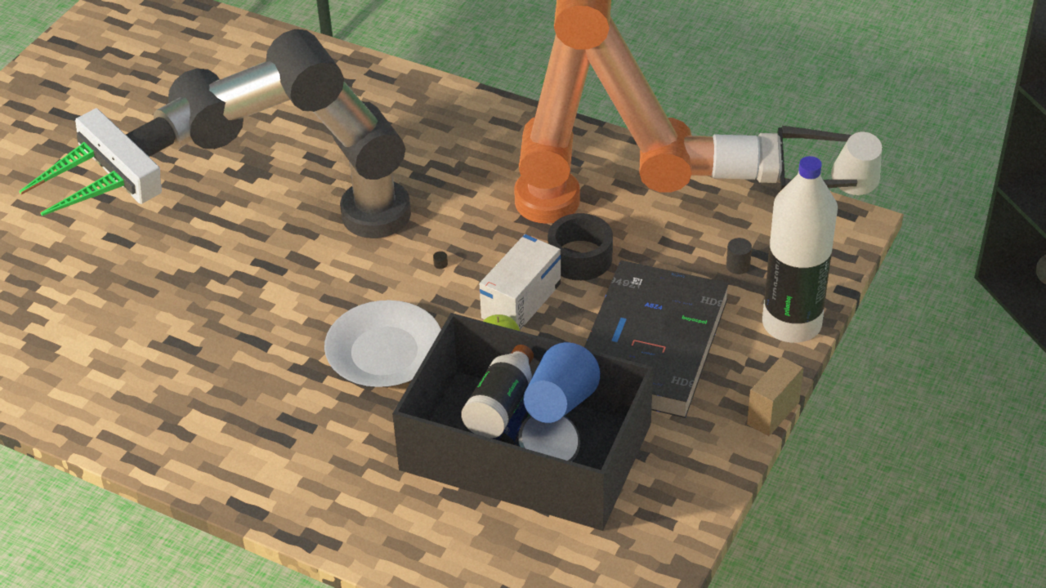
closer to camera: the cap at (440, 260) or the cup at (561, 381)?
The cup.

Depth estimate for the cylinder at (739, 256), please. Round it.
2.8 m.

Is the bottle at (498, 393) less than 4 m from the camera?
Yes.

